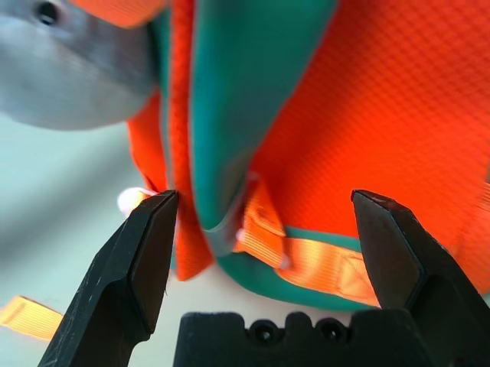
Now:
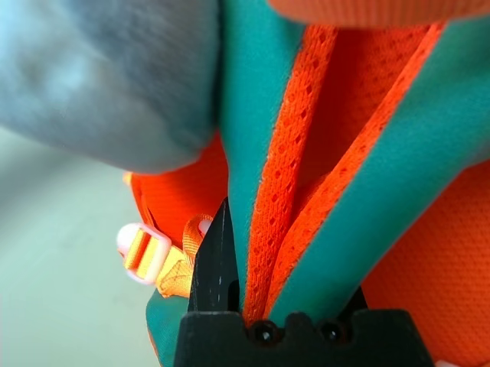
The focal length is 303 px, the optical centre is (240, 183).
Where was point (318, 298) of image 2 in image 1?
out of view
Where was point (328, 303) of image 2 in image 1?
out of view
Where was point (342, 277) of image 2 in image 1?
out of view
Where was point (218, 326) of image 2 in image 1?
on the gripper
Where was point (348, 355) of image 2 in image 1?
on the gripper
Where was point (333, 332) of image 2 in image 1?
on the gripper
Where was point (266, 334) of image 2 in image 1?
on the gripper
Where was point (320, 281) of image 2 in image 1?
out of view
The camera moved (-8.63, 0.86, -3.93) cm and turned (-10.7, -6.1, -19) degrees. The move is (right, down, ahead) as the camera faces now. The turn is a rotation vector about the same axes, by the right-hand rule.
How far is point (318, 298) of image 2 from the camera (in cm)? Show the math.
Same point in image 1: out of view, so can't triangulate
Estimated depth ≈ 7.2 cm
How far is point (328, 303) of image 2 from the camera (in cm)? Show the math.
Same point in image 1: out of view, so can't triangulate
Estimated depth ≈ 7.2 cm
